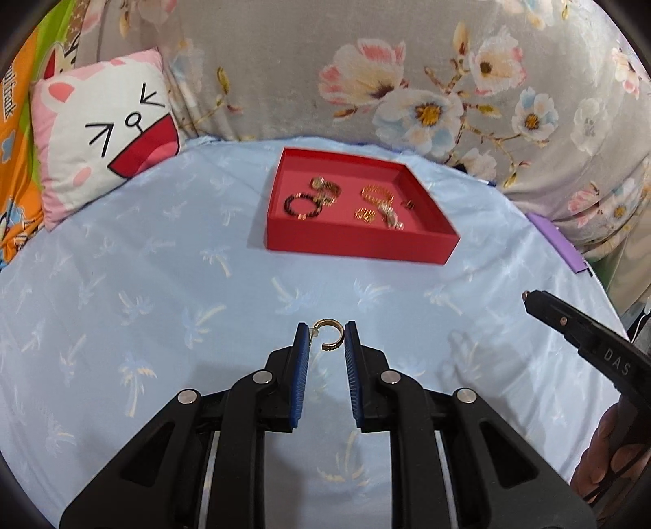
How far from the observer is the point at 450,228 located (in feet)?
1.012

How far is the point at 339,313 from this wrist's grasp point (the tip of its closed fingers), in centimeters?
10.7

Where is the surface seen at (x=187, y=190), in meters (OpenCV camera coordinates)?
(-0.231, -0.124, 0.359)

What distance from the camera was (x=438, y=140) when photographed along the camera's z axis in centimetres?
53.1

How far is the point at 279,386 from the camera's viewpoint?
0.073 m

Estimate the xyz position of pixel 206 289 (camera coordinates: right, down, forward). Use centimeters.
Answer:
(-11.9, 2.5, 22.8)

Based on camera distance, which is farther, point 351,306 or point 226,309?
point 351,306

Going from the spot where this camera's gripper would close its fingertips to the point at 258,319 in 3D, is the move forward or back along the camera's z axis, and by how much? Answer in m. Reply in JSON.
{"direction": "forward", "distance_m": 0.086}

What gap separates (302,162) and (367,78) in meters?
0.245

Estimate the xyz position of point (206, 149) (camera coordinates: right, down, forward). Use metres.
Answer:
(-0.260, -0.251, 0.459)

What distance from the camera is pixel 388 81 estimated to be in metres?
0.423

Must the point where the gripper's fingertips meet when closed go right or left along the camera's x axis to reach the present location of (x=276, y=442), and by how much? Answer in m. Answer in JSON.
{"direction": "left", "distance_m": 0.035}

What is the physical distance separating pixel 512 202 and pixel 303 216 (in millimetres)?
644

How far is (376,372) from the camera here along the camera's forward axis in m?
0.081

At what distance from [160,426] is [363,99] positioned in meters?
0.602

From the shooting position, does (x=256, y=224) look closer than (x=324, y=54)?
Yes

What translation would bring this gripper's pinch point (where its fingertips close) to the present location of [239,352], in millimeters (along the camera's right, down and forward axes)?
(-71, 38, 58)

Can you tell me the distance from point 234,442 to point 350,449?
14.0 cm

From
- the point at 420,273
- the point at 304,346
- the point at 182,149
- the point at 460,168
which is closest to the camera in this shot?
the point at 304,346

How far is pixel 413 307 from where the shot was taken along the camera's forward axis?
0.257 meters

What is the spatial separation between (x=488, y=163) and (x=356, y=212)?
1.598 feet

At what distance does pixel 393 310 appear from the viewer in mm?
250

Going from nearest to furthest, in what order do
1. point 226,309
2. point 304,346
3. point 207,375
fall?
point 304,346 < point 207,375 < point 226,309

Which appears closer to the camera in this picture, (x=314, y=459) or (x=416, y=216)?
(x=314, y=459)

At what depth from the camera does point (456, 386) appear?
7.45 inches

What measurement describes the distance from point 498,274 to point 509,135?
0.435m

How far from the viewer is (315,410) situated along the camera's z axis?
0.165 meters
